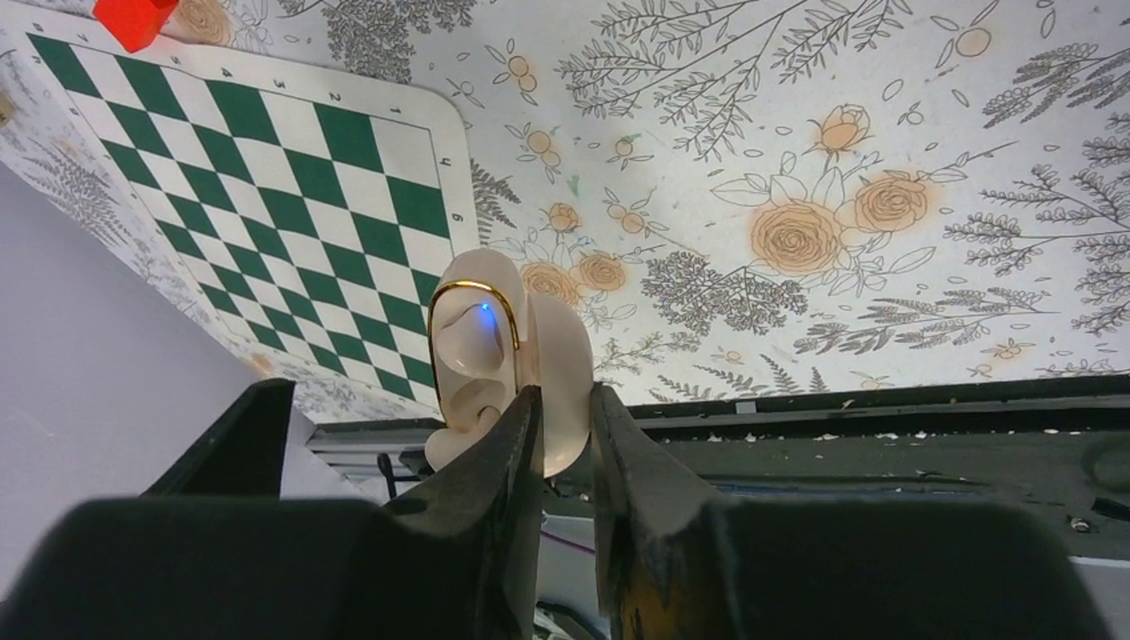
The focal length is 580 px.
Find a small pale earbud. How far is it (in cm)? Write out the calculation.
Pixel: (468, 340)
Edges: (457, 319), (485, 374)
Apparent span = sqrt((485 - 457)^2 + (374 - 319)^2) = 62 px
Real span ≈ 1.6 cm
Distance = focal length * real span / apparent span = 580 * 1.6 / 62 = 15.0 cm
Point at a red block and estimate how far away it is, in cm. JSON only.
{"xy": [139, 32], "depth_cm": 30.9}
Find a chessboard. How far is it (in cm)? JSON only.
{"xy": [292, 166], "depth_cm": 35.9}
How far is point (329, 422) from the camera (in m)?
0.678
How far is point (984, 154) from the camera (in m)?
0.208
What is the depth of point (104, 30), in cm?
33.6
